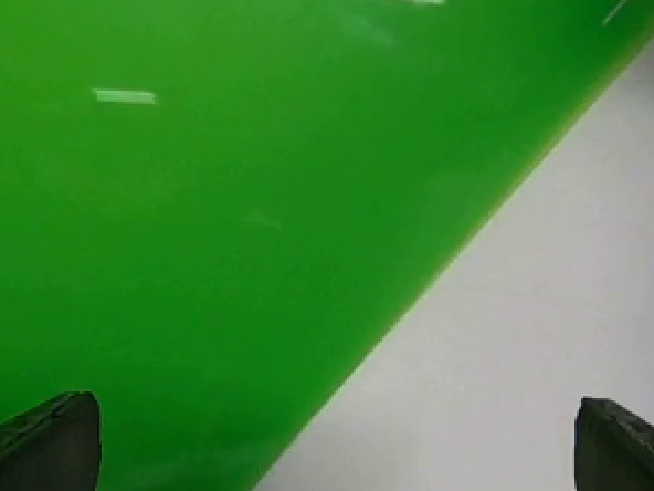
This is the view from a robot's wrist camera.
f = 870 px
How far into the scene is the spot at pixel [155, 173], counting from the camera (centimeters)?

23.0 centimeters.

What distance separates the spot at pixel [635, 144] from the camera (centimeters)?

27.8 centimeters.

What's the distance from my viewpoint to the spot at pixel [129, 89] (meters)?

0.226 meters.

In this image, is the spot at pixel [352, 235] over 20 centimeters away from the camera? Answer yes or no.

Yes.

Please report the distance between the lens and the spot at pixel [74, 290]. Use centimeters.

22.7 centimeters.

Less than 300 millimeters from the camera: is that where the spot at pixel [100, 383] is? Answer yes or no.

Yes.

